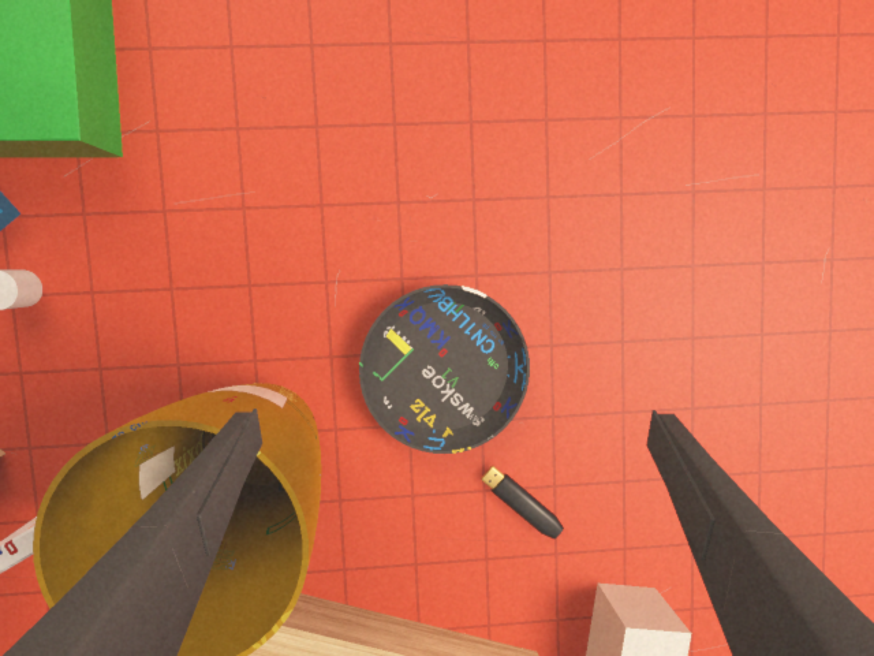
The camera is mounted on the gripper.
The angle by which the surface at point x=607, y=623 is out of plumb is 0°.
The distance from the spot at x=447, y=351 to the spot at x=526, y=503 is 75 mm.
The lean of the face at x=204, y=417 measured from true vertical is 0°.
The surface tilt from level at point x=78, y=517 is 87°.
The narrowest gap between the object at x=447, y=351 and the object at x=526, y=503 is 16 mm.
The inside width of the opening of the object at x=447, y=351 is 68 mm.
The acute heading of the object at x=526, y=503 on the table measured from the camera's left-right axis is 41°.
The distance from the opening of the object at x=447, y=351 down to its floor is 9 mm.
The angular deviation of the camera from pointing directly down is 7°.
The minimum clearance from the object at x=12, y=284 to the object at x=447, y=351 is 133 mm.
